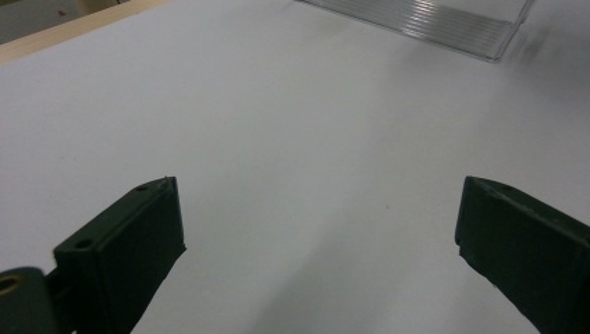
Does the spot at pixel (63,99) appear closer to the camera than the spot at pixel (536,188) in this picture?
no
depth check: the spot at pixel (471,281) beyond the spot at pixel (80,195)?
no
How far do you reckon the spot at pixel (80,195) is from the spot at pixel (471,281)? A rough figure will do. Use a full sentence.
From the spot at pixel (80,195) to the spot at pixel (471,281) it is 24 cm.
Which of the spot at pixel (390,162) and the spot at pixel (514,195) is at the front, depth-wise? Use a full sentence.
Of the two, the spot at pixel (390,162) and the spot at pixel (514,195), the one nearest the camera is the spot at pixel (514,195).
